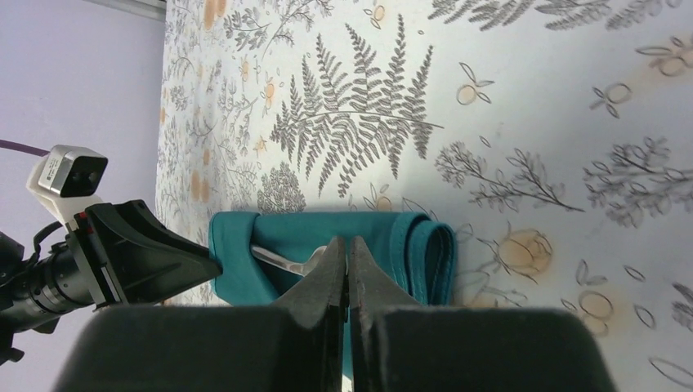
extra depth of the fork at [281, 258] over the spot at [328, 253] - 5 inches.
the spot at [617, 361] z-depth - 4 inches.
farther from lens, the spot at [151, 73] or the case at [384, 229] - The spot at [151, 73].
camera-nearest of the spot at [630, 231] and the spot at [106, 280] - The spot at [630, 231].
distance the fork at [281, 258] to the case at [384, 229] - 4 inches.
the spot at [41, 160] camera range - 12 inches.
